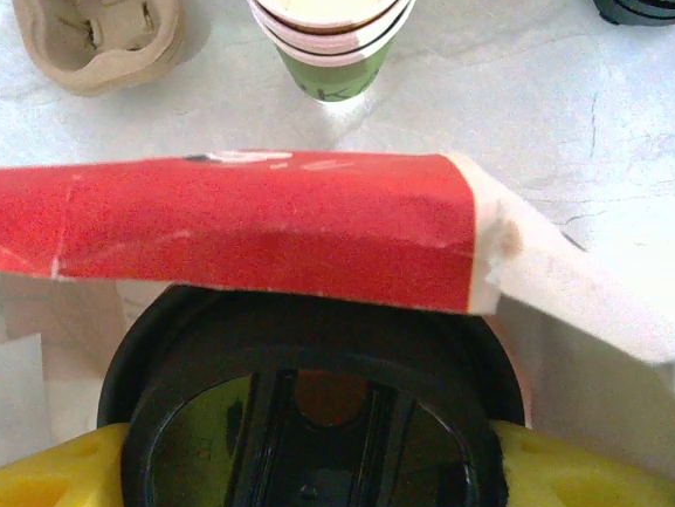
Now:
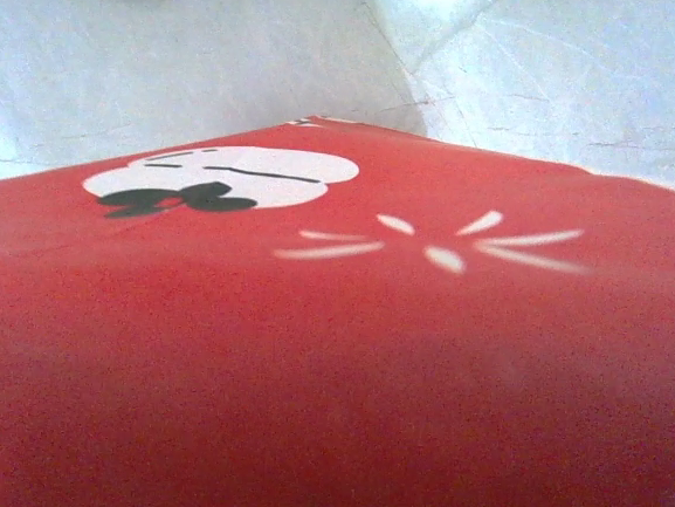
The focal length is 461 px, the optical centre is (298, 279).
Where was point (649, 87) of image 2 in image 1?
[487, 161]
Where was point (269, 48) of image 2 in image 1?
[224, 146]
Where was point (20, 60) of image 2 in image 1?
[55, 160]
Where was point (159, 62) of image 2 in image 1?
[150, 158]
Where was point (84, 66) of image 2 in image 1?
[98, 162]
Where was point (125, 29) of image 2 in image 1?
[128, 138]
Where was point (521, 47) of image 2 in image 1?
[394, 138]
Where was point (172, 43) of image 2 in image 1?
[159, 146]
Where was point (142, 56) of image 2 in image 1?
[138, 155]
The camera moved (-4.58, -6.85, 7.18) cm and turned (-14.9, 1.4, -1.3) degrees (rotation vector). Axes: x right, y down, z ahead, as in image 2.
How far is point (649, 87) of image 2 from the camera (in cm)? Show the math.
In image 1: (487, 161)
Lens distortion: small
Without the rotation = (487, 161) rotated by (14.9, -1.4, 1.3) degrees = (498, 28)
Disparity in x = 498 - 649 = -151 px
Pixels from centre = 498 - 298 = 200 px
Depth = (focal length * move right - pixels from centre * move ahead) / disparity = (461 * (-4.58) - 200 * 7.18) / (-151) = (-2111.38 - 1436) / (-151) = -3547.38 / (-151) = 23.5 cm
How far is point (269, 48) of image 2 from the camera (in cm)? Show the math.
In image 1: (224, 146)
Lens distortion: small
Without the rotation = (224, 146) rotated by (14.9, -1.4, 1.3) degrees = (207, -1)
Disparity in x = 207 - 269 = -62 px
Pixels from centre = 207 - 298 = -91 px
Depth = (focal length * move right - pixels from centre * move ahead) / disparity = (461 * (-4.58) - (-91) * 7.18) / (-62) = (-2111.38 - (-653.38)) / (-62) = -1458 / (-62) = 23.5 cm
